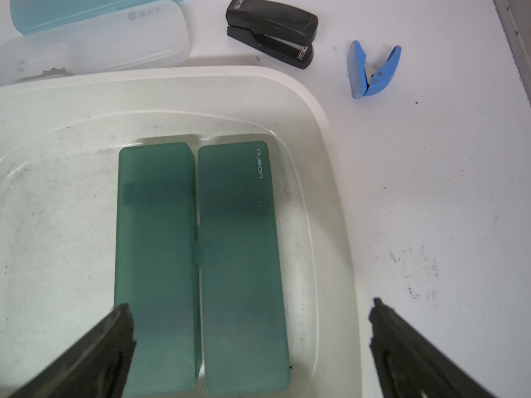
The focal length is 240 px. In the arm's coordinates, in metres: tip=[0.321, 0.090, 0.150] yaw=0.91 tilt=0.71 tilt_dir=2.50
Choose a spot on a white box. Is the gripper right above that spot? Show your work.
White box: pixel (161, 83)
Where the gripper would land: (249, 277)
Offset right in the picture ≈ -0.075 m
Offset up in the picture ≈ 0.148 m
Picture right, in the arm's axes = (cos(yaw), sin(yaw)) = (cos(0.91), sin(0.91)) = (0.614, 0.790)
Picture up, in the arm's axes = (-sin(yaw), cos(yaw)) = (-0.790, 0.614)
Move = offset right · picture right + offset up · picture up = -0.075 · (0.614, 0.790) + 0.148 · (-0.790, 0.614) = (-0.163, 0.032) m
New position = tip + move = (0.321, 0.090) + (-0.163, 0.032) = (0.158, 0.122) m
Distance to move = √((-0.163)² + 0.032²) = 0.166 m
Lined up (within 0.02 m)? 0.166 ≥ 0.02, so no
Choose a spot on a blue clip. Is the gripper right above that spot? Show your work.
Blue clip: pixel (372, 68)
Where the gripper would land: (249, 277)
Offset right in the picture ≈ 0.133 m
Offset up in the picture ≈ 0.199 m
Picture right, in the arm's axes = (cos(yaw), sin(yaw)) = (cos(0.91), sin(0.91)) = (0.614, 0.790)
Picture up, in the arm's axes = (-sin(yaw), cos(yaw)) = (-0.790, 0.614)
Move = offset right · picture right + offset up · picture up = 0.133 · (0.614, 0.790) + 0.199 · (-0.790, 0.614) = (-0.076, 0.227) m
New position = tip + move = (0.321, 0.090) + (-0.076, 0.227) = (0.245, 0.317) m
Distance to move = √((-0.076)² + 0.227²) = 0.239 m
Lined up (within 0.02 m)? 0.239 ≥ 0.02, so no
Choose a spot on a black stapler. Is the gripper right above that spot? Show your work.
Black stapler: pixel (272, 32)
Where the gripper would land: (249, 277)
Offset right in the picture ≈ 0.023 m
Offset up in the picture ≈ 0.232 m
Picture right, in the arm's axes = (cos(yaw), sin(yaw)) = (cos(0.91), sin(0.91)) = (0.614, 0.790)
Picture up, in the arm's axes = (-sin(yaw), cos(yaw)) = (-0.790, 0.614)
Move = offset right · picture right + offset up · picture up = 0.023 · (0.614, 0.790) + 0.232 · (-0.790, 0.614) = (-0.169, 0.161) m
New position = tip + move = (0.321, 0.090) + (-0.169, 0.161) = (0.152, 0.251) m
Distance to move = √((-0.169)² + 0.161²) = 0.233 m
Lined up (within 0.02 m)? 0.233 ≥ 0.02, so no
